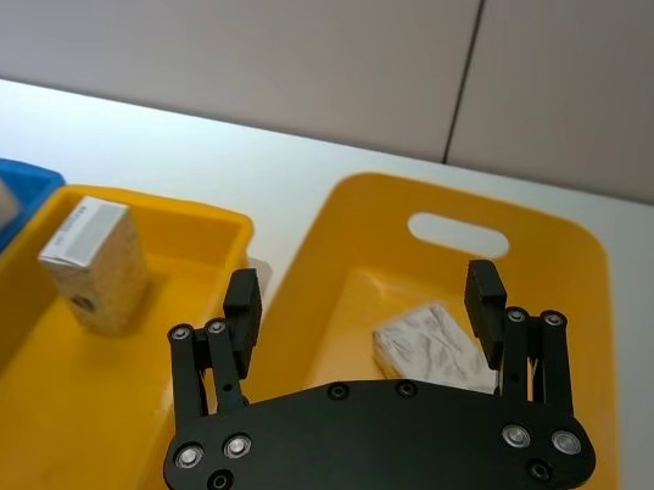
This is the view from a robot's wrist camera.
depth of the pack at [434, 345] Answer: ~0.297 m
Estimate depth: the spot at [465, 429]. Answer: ~0.106 m
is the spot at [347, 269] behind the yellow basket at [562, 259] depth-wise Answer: yes
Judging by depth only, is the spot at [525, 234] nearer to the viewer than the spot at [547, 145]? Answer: yes
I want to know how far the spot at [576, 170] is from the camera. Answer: ~0.495 m
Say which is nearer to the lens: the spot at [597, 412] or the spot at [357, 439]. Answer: the spot at [357, 439]
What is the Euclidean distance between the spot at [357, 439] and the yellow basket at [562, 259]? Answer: ~0.308 m
